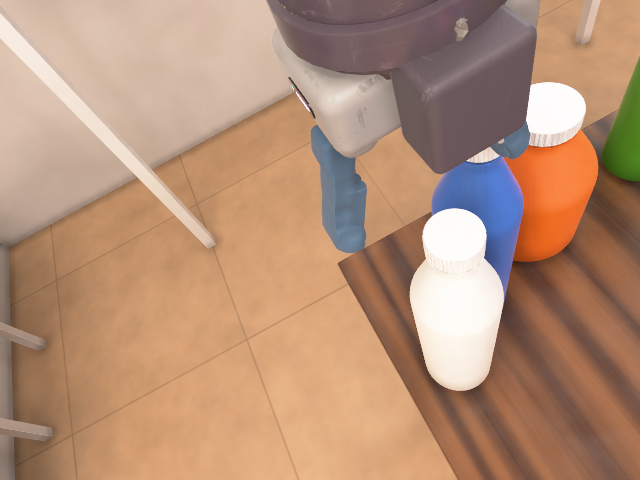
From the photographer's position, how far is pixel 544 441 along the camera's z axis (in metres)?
0.411

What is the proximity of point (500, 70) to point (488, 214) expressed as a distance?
0.686 feet

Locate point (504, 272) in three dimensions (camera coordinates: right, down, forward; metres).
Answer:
(0.156, 0.028, 0.383)

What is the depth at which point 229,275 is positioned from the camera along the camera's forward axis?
1.508m

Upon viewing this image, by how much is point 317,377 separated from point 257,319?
270mm

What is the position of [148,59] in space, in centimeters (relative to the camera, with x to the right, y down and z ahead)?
(-58.3, -61.3, 153.4)

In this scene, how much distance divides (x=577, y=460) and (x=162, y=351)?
1273 mm

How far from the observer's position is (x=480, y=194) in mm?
298

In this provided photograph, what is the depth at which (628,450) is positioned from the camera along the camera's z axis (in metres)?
0.391

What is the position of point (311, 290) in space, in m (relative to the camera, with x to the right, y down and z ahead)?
(-0.026, 0.156, 1.399)

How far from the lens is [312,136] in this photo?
0.167 m

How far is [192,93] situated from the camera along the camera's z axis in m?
1.694

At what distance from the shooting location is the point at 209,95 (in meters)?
1.729

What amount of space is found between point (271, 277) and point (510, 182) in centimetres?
120.3

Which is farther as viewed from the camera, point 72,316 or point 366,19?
point 72,316

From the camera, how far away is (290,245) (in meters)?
1.503

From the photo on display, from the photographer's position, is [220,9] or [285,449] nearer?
[285,449]

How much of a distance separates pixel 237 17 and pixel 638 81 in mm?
1412

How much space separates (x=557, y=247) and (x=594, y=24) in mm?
1583

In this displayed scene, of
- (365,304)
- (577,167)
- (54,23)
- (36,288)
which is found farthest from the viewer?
(36,288)

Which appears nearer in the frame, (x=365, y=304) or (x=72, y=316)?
(x=365, y=304)

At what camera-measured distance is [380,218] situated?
1.462m

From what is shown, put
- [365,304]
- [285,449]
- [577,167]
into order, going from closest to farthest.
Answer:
[577,167], [365,304], [285,449]
